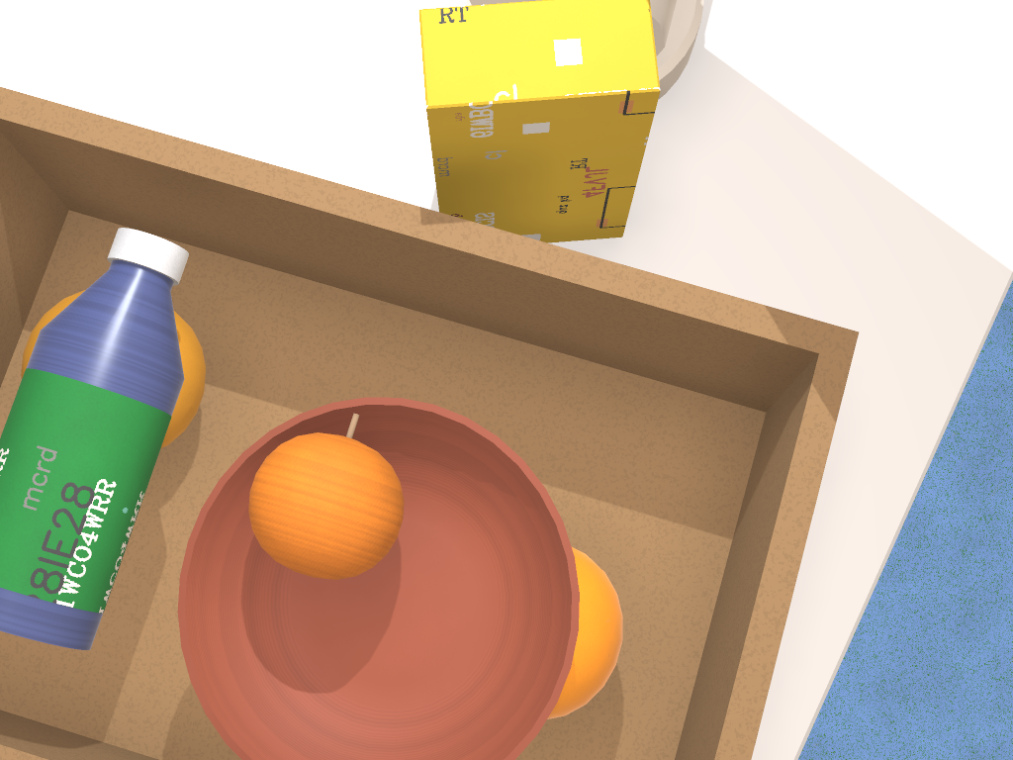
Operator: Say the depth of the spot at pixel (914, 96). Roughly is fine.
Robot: 0.72m.
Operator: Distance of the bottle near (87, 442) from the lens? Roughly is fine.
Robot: 0.54m.
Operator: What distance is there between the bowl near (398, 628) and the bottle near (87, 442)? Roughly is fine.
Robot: 0.14m.
